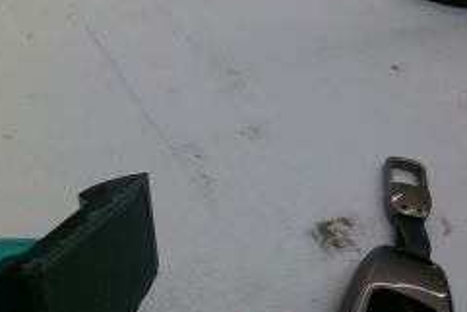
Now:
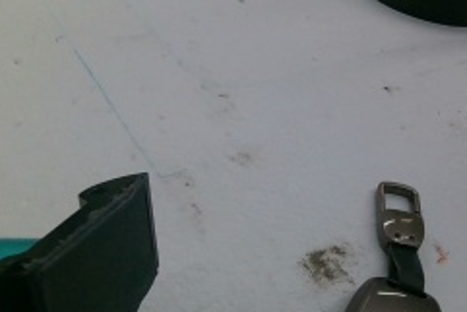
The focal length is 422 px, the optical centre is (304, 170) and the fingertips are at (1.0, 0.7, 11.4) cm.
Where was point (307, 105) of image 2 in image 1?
[315, 83]
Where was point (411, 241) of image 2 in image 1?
[418, 213]
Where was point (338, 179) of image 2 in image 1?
[346, 153]
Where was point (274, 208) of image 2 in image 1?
[283, 180]
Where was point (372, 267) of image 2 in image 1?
[379, 237]
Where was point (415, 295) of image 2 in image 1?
[422, 263]
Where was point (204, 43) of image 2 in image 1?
[213, 21]
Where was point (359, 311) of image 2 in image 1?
[365, 278]
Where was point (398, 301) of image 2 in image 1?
[404, 269]
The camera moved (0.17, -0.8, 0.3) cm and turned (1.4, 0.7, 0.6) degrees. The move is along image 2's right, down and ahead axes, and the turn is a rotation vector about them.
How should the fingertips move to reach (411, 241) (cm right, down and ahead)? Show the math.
Match in image 1: (418, 213)
Lens distortion: small
Without the rotation = (418, 213) rotated by (-1.4, -0.7, -0.6) degrees = (413, 222)
Disparity in y = 222 - 241 = -19 px
Pixels from centre = 222 - 170 = 52 px
Depth = (focal length * move down - pixels from centre * move ahead) / disparity = (422 * (-0.8) - 52 * 0.3) / (-19) = (-337.6 - 15.6) / (-19) = -353.2 / (-19) = 18.6 cm
Right of the camera = (x - centre x) * depth / focal length = (411 - 304) * 18.6 / 422 = 4.7 cm
Down from the camera = (y - centre y) * depth / focal length = (241 - 170) * 18.6 / 422 = 3.1 cm
Offset = (right, down, depth) - fingertips = (4.7, 3.1, 18.6) - (1.0, 0.7, 11.4) = (3.7, 2.4, 7.2) cm
Is that point where the fingertips would close? no
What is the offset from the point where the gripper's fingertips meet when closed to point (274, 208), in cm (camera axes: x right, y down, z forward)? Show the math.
Match in image 1: (283, 180)
Lens distortion: small
Without the rotation = (283, 180) rotated by (-1.4, -0.7, -0.6) degrees = (278, 191)
Disparity in y = 191 - 208 = -17 px
Pixels from centre = 191 - 170 = 21 px
Depth = (focal length * move down - pixels from centre * move ahead) / disparity = (422 * (-0.8) - 21 * 0.3) / (-17) = (-337.6 - 6.3) / (-17) = -343.9 / (-17) = 20.2 cm
Right of the camera = (x - centre x) * depth / focal length = (274 - 304) * 20.2 / 422 = -1.4 cm
Down from the camera = (y - centre y) * depth / focal length = (208 - 170) * 20.2 / 422 = 1.8 cm
Offset = (right, down, depth) - fingertips = (-1.4, 1.8, 20.2) - (1.0, 0.7, 11.4) = (-2.4, 1.1, 8.8) cm
Is that point where the fingertips would close? no
